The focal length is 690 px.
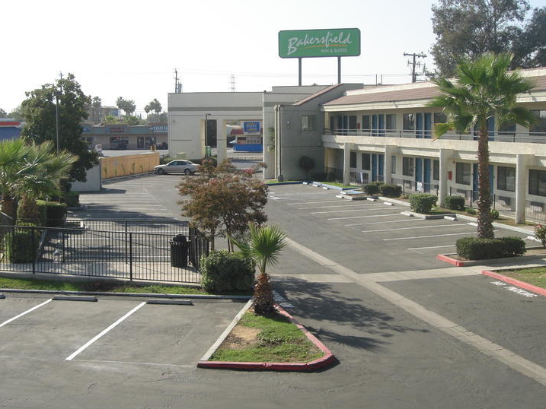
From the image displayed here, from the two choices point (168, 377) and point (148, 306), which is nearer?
point (168, 377)

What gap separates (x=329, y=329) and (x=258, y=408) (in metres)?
4.95

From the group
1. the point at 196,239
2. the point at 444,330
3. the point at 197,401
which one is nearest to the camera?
the point at 197,401

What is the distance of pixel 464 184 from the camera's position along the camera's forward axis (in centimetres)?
3776

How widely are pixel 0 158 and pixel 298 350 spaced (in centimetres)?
1389

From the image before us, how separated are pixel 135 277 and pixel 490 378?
1099 centimetres

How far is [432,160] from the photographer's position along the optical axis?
4129cm

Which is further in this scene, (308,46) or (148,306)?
(308,46)

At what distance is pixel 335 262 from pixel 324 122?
32955 millimetres

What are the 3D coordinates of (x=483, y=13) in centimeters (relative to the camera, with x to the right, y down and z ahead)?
(2129, -1935, 7081)

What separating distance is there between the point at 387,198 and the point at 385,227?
943cm

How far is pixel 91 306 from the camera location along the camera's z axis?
17.9 metres

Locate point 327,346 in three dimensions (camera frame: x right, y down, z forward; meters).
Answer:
(1.13, 2.97, 14.49)

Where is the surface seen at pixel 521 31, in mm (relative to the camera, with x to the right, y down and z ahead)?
(25031, -17488, 70899)

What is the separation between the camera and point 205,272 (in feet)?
62.7

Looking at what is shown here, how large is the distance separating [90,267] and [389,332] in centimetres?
971

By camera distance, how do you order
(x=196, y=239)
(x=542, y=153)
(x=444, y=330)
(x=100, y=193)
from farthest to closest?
1. (x=100, y=193)
2. (x=542, y=153)
3. (x=196, y=239)
4. (x=444, y=330)

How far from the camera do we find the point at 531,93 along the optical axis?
29.7 metres

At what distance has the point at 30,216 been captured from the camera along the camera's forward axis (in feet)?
77.8

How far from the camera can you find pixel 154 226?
2828 centimetres

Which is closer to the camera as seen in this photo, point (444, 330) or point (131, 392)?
point (131, 392)

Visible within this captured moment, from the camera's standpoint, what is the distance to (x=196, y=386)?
12155 millimetres

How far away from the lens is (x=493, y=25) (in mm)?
70978
